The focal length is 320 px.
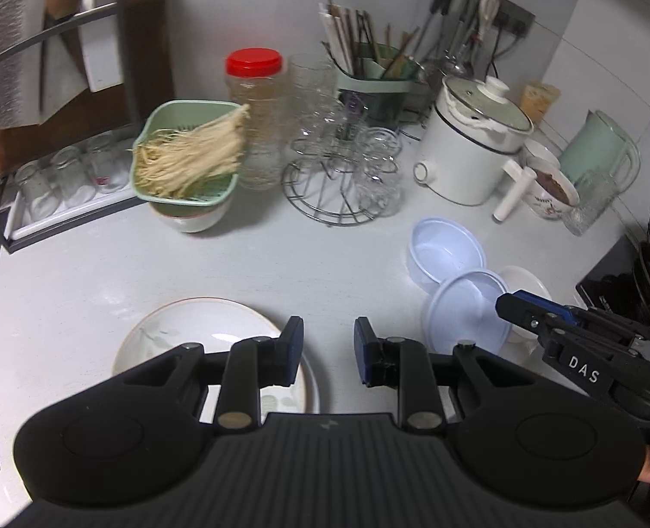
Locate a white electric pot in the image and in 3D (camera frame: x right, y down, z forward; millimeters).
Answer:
[468, 151], at (221, -172, 440)

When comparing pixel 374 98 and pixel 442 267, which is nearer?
pixel 442 267

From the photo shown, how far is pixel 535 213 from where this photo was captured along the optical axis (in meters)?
0.57

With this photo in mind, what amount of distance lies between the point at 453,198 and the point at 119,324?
542mm

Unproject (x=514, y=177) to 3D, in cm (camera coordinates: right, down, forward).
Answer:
(30.4, -13.6, 44.2)

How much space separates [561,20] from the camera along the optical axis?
0.57m

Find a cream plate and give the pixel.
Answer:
(193, 336)

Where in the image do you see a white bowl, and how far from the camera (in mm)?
[531,282], 404 mm

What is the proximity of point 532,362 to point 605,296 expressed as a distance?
0.932 ft

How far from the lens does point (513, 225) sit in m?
0.53

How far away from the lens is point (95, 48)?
22.3 centimetres

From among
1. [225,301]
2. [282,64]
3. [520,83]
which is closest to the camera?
[225,301]

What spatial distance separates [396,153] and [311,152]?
13.9cm

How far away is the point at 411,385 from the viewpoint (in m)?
0.08

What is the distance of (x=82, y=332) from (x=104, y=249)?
0.12 meters

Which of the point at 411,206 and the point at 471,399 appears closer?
the point at 471,399

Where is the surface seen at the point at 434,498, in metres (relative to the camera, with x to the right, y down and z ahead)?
(0.017, 0.038, 0.040)

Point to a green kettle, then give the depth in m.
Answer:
[598, 147], 0.518 m

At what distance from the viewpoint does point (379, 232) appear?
18.22 inches

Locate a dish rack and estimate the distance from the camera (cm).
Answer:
(76,217), 37.2 cm

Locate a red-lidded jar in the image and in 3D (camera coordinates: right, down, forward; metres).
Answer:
(256,107), at (-0.087, -0.194, 0.364)

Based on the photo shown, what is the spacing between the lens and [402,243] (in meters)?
0.46

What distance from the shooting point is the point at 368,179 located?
413mm
